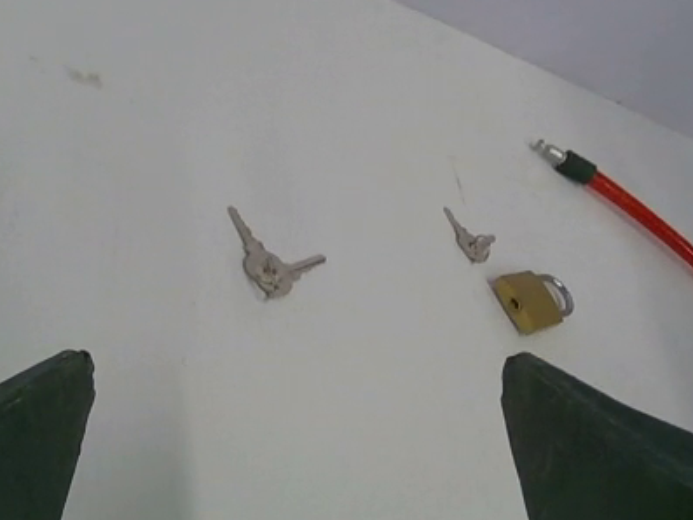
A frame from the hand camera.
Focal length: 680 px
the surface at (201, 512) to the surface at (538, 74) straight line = 51.0 cm.
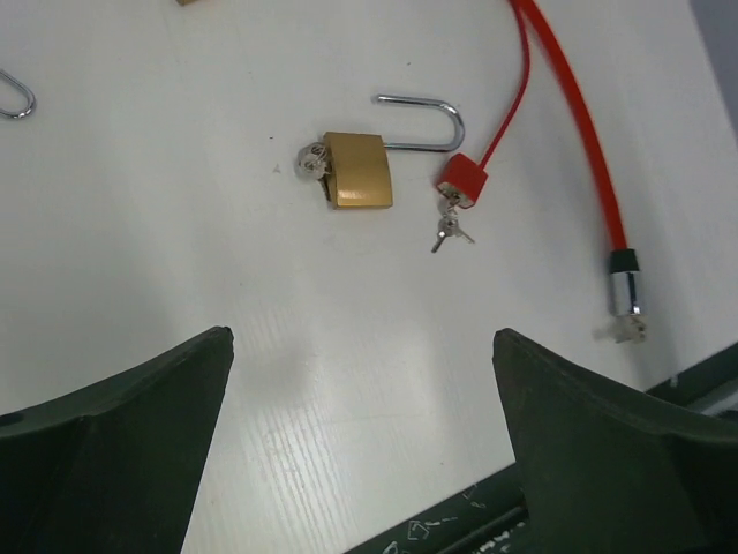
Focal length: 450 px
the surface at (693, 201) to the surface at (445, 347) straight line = 34.2 cm.
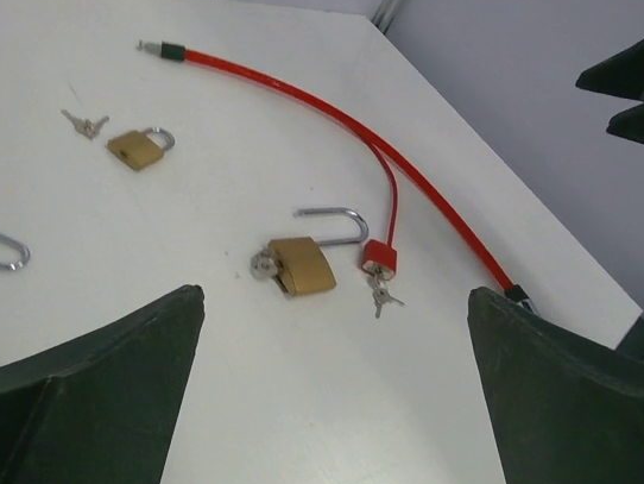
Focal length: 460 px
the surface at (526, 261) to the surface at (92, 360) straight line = 59.3 cm.
